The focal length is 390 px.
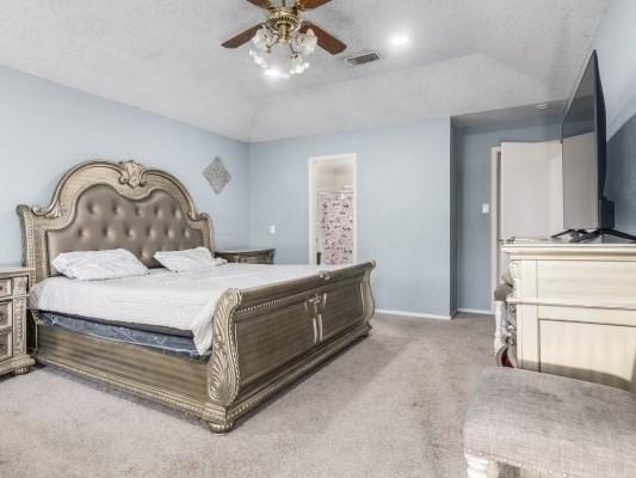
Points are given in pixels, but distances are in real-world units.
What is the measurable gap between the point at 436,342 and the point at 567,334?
2.12m

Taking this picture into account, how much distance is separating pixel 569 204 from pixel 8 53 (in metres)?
4.21

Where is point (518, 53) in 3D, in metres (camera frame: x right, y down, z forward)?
(1.75, -1.62, 3.41)

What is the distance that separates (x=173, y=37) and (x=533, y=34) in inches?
115

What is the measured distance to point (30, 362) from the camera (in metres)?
2.86

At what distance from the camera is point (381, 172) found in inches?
193

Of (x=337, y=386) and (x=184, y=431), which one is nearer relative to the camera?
(x=184, y=431)

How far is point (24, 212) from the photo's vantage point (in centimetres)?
310

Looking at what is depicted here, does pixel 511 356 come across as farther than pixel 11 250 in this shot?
No

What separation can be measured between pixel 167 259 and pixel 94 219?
0.75 metres

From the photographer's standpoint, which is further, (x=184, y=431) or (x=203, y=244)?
(x=203, y=244)

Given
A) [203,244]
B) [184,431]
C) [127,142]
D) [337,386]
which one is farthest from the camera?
[203,244]

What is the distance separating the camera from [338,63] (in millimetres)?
3905

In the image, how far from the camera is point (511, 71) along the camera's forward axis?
377 cm

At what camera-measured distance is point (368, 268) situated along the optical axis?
3.74 m

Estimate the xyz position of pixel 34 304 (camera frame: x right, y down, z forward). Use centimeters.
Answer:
(-222, 51, 296)

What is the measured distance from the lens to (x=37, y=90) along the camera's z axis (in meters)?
3.26

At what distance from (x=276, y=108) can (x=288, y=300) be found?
3.32 m

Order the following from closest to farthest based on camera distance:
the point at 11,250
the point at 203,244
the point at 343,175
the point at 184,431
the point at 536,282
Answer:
the point at 536,282
the point at 184,431
the point at 11,250
the point at 203,244
the point at 343,175

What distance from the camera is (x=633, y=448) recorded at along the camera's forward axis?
3.31ft

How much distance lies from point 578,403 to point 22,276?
11.3 ft

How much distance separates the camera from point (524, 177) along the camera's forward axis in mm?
4306

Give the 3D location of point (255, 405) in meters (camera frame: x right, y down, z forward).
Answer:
(-0.35, 0.94, 2.17)
